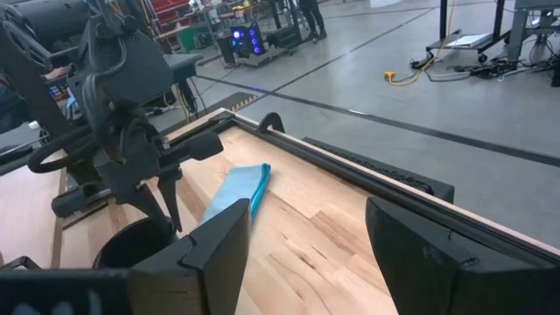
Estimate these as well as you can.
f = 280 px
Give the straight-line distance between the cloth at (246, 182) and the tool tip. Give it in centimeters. 42.5
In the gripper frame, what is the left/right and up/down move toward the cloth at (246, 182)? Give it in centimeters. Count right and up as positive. -7.5, -16.9
